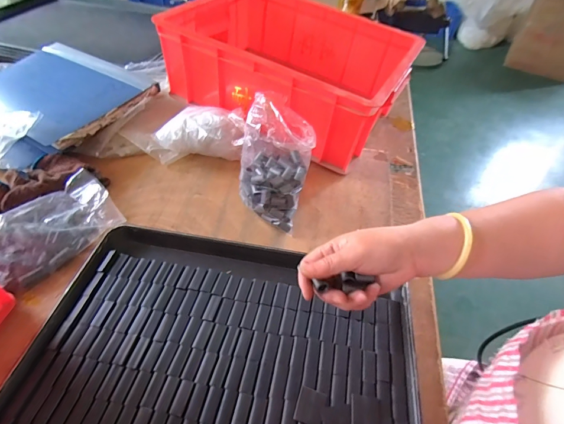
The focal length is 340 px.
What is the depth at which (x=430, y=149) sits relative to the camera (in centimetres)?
187.8

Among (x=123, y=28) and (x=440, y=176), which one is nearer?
(x=123, y=28)

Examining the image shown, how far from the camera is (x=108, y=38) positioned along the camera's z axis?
927 mm

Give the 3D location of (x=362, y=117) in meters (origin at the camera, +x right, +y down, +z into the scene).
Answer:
(0.119, -0.139, 0.494)

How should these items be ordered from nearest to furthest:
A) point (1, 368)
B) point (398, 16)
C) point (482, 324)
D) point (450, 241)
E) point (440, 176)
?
point (450, 241) → point (1, 368) → point (398, 16) → point (482, 324) → point (440, 176)

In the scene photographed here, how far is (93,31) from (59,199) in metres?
0.726

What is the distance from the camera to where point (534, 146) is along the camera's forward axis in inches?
81.72

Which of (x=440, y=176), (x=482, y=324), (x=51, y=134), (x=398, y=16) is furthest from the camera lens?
(x=440, y=176)

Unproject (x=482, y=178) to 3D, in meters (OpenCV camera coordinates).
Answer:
(1.057, -0.176, 1.764)

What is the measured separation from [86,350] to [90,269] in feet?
0.330

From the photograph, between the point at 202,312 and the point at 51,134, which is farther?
the point at 51,134

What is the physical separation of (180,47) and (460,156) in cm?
173.1

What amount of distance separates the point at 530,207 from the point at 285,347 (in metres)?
0.299

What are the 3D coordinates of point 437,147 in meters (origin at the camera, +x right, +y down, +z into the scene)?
(0.872, -0.361, 1.884)

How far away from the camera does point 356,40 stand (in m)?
0.682

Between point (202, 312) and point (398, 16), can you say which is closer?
point (202, 312)

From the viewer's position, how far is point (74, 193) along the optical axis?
49.4cm

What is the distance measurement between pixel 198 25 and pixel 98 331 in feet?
1.781

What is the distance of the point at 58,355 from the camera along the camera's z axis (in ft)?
1.147

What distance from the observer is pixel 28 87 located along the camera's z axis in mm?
618

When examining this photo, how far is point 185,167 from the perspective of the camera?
573mm

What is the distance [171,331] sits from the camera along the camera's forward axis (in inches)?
14.51

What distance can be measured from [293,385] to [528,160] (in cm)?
225.3
